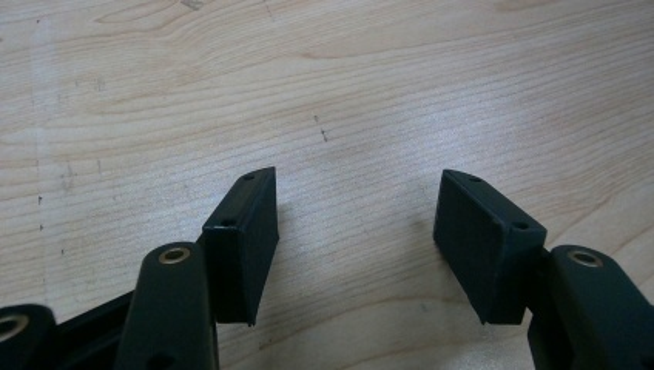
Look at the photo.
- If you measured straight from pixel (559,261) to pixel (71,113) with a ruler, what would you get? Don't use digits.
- six inches
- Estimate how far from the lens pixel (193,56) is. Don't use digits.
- five inches
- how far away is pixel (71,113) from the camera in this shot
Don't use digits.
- five inches
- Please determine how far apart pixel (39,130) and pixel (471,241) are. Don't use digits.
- six inches
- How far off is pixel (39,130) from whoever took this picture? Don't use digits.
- five inches
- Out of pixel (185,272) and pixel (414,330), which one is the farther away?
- pixel (414,330)
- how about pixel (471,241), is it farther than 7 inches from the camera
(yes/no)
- no
